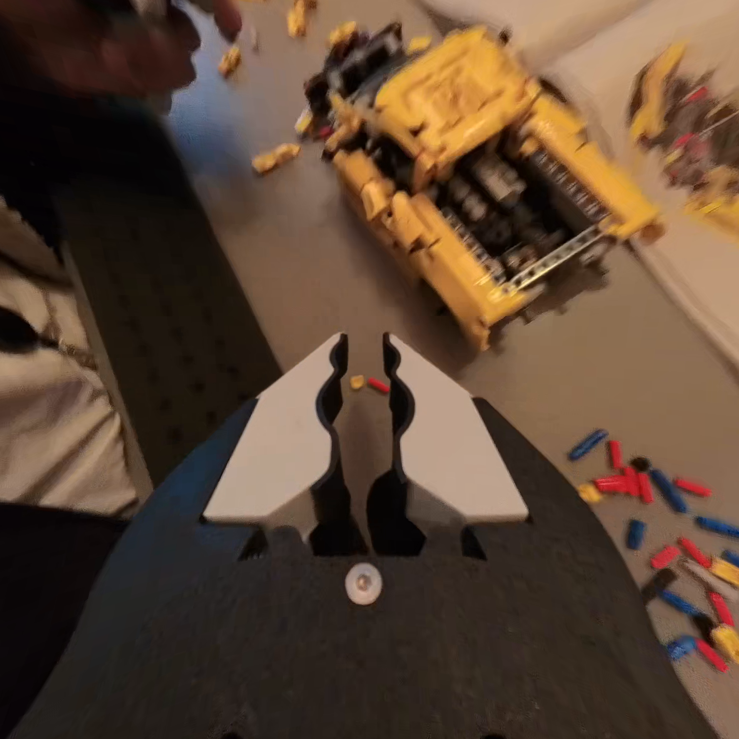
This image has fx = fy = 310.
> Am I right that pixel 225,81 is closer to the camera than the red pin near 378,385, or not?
No.
